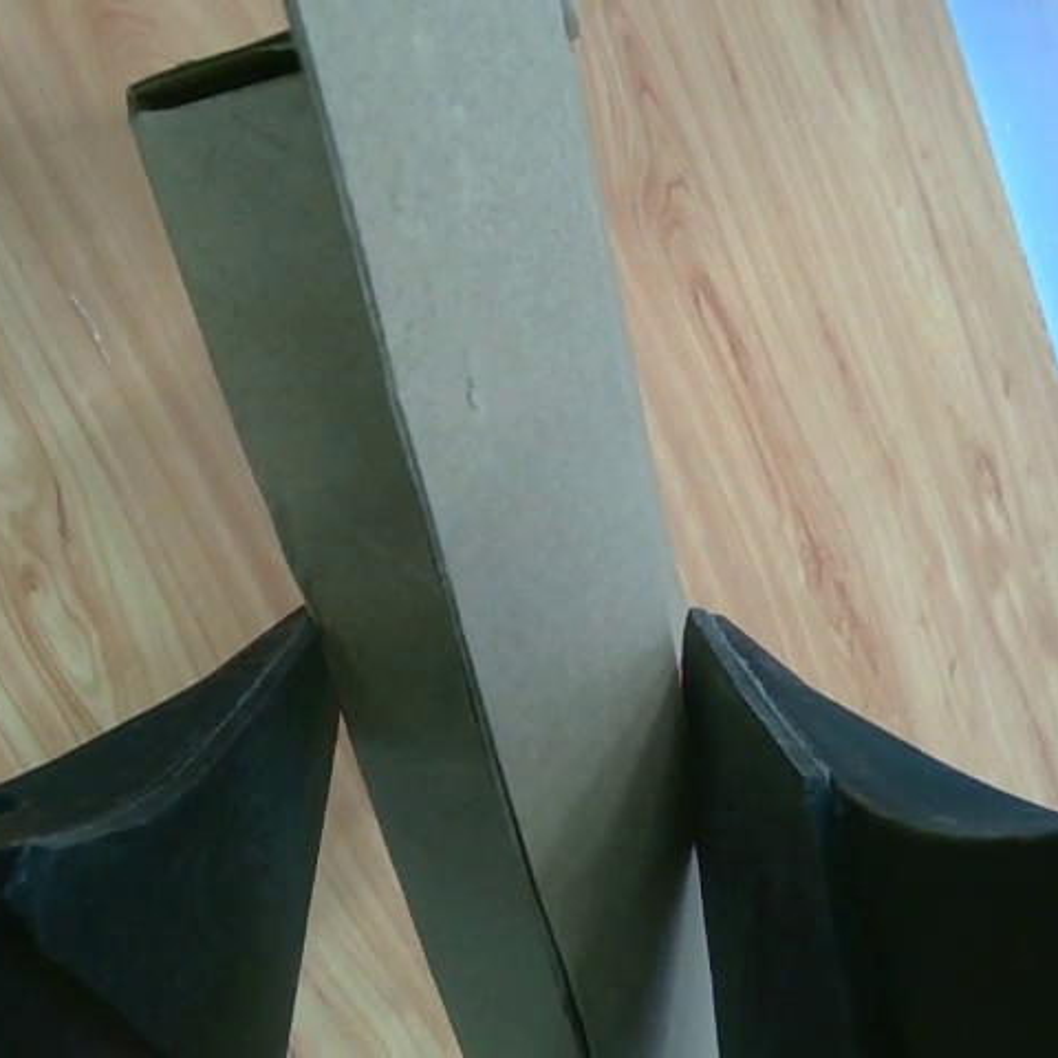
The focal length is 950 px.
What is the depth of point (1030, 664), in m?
0.568
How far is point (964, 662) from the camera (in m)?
0.513
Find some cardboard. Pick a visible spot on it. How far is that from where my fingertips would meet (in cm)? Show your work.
Where the fingertips would meet: pixel (468, 638), depth ≈ 14.9 cm
Cardboard: pixel (369, 166), depth ≈ 9.9 cm
Forward = object depth - fingertip depth = 9.9 - 14.9 = -5.0 cm
Right of the fingertips ≈ -0.8 cm
Down from the fingertips ≈ -5.5 cm
Straight-line distance = √(forward² + right² + down²) = √((-5.0)² + (-0.8)² + (-5.5)²) = 7.5 cm
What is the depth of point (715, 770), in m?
0.117
